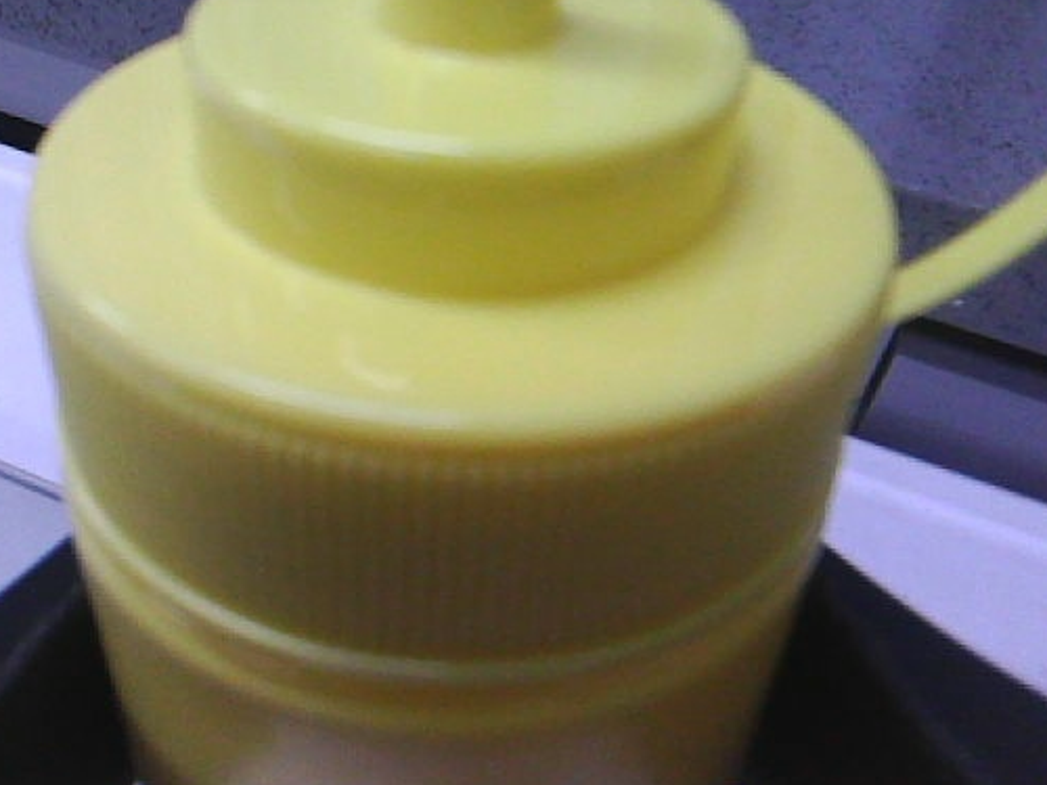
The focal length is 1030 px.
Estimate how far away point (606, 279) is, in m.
0.06
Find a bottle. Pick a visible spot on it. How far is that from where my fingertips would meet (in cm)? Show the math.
Where the fingertips would meet: at (459, 566), depth ≈ 11.7 cm
Bottle: at (470, 296), depth ≈ 6.0 cm
Forward = object depth − fingertip depth = 6.0 − 11.7 = -5.7 cm
Right of the fingertips ≈ -0.1 cm
Down from the fingertips ≈ -3.1 cm
Distance = √(forward² + right² + down²) = √((-5.7)² + (-0.1)² + (-3.1)²) = 6.5 cm
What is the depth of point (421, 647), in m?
0.06
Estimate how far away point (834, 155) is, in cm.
7.4
